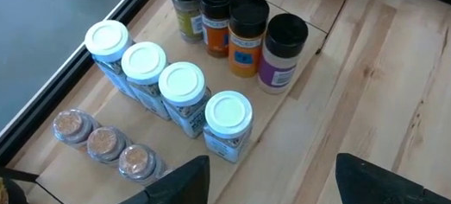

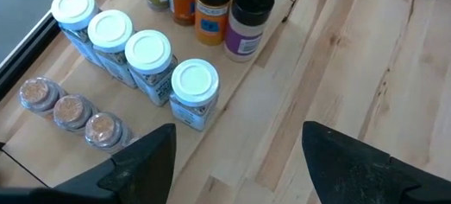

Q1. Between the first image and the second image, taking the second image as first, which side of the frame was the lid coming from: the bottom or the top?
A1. the top

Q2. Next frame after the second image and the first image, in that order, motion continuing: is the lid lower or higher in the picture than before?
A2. lower

